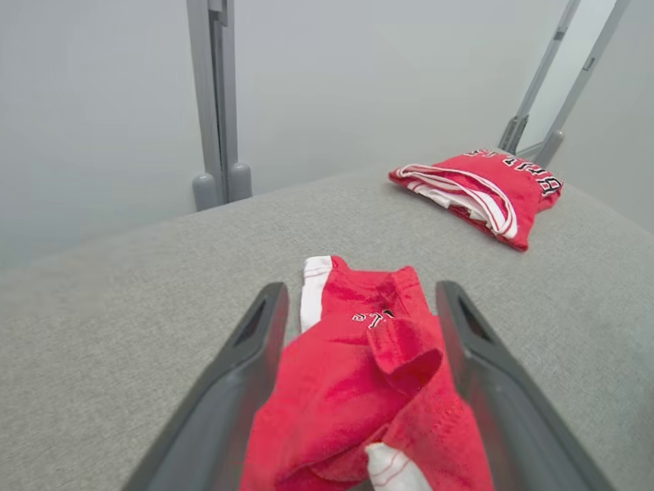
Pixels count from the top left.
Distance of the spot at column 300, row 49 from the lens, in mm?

The spot at column 300, row 49 sits about 648 millimetres away.

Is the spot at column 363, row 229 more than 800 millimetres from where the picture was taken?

no

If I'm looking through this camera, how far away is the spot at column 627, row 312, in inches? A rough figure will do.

The spot at column 627, row 312 sits about 14 inches away.

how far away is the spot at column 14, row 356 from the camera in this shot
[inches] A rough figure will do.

Maybe 11 inches.

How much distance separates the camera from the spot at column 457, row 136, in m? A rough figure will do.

1.06 metres, roughly.

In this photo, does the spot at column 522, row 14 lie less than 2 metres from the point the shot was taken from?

yes

